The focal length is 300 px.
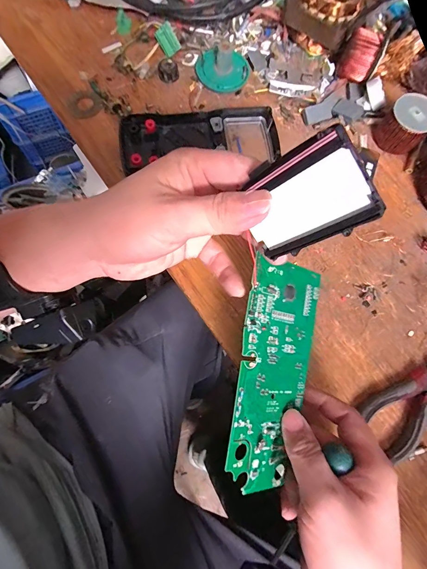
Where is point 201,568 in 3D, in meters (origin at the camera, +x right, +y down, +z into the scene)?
(-0.015, 0.351, 0.376)

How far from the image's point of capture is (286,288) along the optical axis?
9.09 inches

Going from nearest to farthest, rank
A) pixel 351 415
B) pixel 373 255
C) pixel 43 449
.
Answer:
pixel 351 415
pixel 373 255
pixel 43 449

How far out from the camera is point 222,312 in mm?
313

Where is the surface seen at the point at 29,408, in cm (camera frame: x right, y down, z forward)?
(-23.9, 16.1, 39.6)

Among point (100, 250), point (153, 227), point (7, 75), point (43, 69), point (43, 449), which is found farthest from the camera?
point (7, 75)

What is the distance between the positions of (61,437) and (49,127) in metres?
0.922

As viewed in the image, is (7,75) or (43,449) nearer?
(43,449)

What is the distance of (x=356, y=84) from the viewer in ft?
1.306

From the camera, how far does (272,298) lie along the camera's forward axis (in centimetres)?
22.2

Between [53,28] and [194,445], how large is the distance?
38.03 inches

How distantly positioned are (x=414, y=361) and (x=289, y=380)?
0.157 metres

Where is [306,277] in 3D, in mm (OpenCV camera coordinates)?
(75, -6, 245)

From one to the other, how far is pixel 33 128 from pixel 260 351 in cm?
104.0

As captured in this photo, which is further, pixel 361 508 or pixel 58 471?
pixel 58 471

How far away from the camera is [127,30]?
41.8cm

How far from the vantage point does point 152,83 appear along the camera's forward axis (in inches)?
15.77

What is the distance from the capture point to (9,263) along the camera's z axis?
0.210m

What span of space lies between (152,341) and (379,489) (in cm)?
34.1

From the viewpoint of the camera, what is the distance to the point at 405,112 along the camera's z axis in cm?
34.0

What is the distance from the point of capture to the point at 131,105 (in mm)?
385

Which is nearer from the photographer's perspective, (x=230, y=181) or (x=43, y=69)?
(x=230, y=181)

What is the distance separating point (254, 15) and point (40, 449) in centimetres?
63.0
